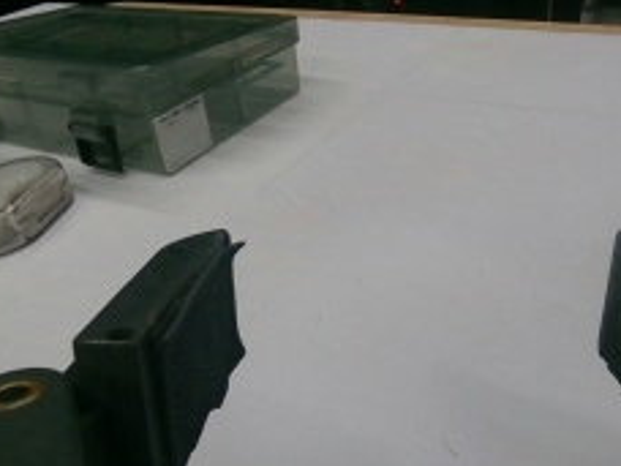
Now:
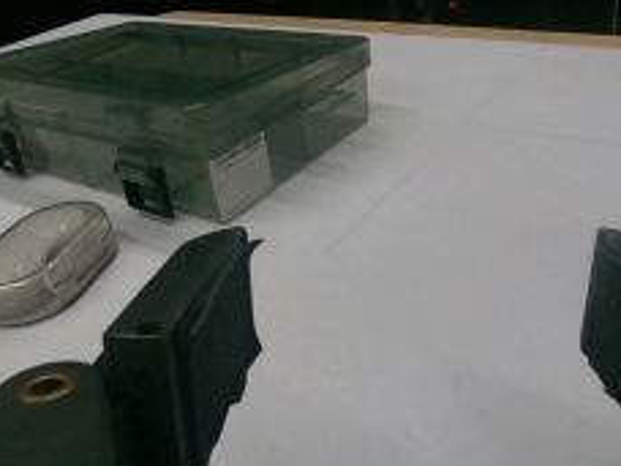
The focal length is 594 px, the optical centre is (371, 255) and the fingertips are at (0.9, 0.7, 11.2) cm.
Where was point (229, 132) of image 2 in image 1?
[171, 93]
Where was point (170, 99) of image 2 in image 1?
[117, 63]
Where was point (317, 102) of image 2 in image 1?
[250, 70]
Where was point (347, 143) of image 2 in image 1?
[279, 109]
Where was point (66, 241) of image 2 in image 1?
[26, 187]
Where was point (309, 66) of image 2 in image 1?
[242, 39]
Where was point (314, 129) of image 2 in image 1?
[249, 96]
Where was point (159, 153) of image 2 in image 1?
[108, 113]
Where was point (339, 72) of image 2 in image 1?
[269, 45]
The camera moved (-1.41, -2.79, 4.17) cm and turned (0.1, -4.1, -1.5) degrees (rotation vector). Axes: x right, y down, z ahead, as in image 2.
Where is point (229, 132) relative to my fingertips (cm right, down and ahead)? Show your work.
In image 1: (171, 93)
Lens distortion: small
With the camera's turn undone = (171, 93) rotated by (-0.1, 4.1, 1.5) degrees = (222, 93)
Disparity in y = 93 - 132 = -39 px
Pixels from centre = 93 - 255 = -162 px
Depth = (focal length * move down - pixels from centre * move ahead) / disparity = (594 * (-2.79) - (-162) * 4.17) / (-39) = (-1657.26 - (-675.54)) / (-39) = -981.72 / (-39) = 25.2 cm
Right of the camera = (x - centre x) * depth / focal length = (229 - 371) * 25.2 / 594 = -6.0 cm
Down from the camera = (y - centre y) * depth / focal length = (132 - 255) * 25.2 / 594 = -5.2 cm
Offset = (right, down, depth) - fingertips = (-6.0, -5.2, 25.2) - (0.9, 0.7, 11.2) = (-6.9, -5.9, 14.0) cm
Would closing now pinch that exact spot? no
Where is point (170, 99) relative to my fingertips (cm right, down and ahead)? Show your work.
In image 1: (117, 63)
Lens distortion: small
With the camera's turn undone = (117, 63) rotated by (-0.1, 4.1, 1.5) degrees = (171, 63)
Disparity in y = 63 - 99 = -36 px
Pixels from centre = 63 - 255 = -192 px
Depth = (focal length * move down - pixels from centre * move ahead) / disparity = (594 * (-2.79) - (-192) * 4.17) / (-36) = (-1657.26 - (-800.64)) / (-36) = -856.62 / (-36) = 23.8 cm
Right of the camera = (x - centre x) * depth / focal length = (170 - 371) * 23.8 / 594 = -8.1 cm
Down from the camera = (y - centre y) * depth / focal length = (99 - 255) * 23.8 / 594 = -6.3 cm
Offset = (right, down, depth) - fingertips = (-8.1, -6.3, 23.8) - (0.9, 0.7, 11.2) = (-9.0, -7.0, 12.6) cm
Would closing now pinch that exact spot? no
